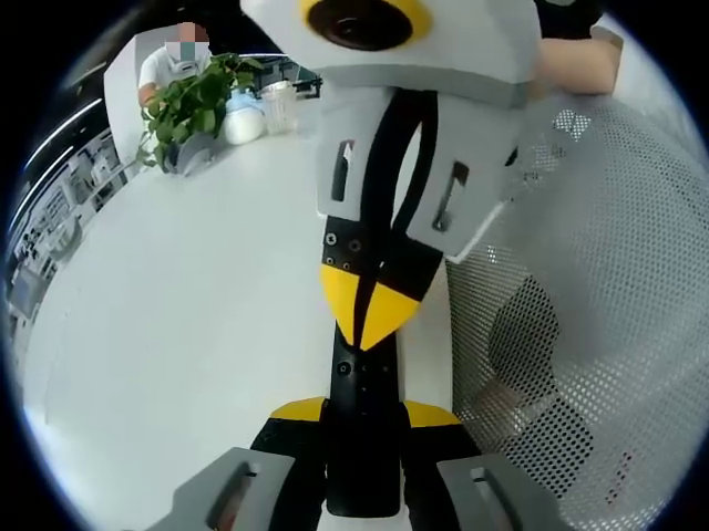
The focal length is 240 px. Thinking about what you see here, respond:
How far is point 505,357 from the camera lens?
0.14m

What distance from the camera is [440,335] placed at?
15.1 cm

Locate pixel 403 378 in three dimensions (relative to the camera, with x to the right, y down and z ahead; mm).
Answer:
(23, 58, 134)

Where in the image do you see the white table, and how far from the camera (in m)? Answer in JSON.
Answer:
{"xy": [188, 311], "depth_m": 0.161}

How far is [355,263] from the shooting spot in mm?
101

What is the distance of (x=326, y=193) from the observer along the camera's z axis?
0.09 meters

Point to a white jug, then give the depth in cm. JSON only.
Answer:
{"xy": [242, 118], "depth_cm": 39.5}

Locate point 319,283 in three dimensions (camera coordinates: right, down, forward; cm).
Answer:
(-3.6, 0.0, 18.0)

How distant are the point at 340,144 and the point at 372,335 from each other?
0.09 metres

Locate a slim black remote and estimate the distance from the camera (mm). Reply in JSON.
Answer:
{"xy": [360, 382], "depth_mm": 114}

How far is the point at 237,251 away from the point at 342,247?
15.8cm

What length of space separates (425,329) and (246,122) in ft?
1.94

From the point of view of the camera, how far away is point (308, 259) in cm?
19.6

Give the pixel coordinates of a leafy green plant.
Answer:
(195,99)

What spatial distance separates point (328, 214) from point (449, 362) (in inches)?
4.52

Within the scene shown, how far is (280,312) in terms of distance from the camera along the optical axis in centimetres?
16.4

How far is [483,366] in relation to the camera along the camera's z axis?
0.14 m

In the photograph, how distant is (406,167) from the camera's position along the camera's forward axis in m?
0.32

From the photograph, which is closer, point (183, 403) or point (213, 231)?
point (183, 403)

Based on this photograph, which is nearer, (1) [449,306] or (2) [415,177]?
(2) [415,177]

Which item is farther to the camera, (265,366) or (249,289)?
(249,289)
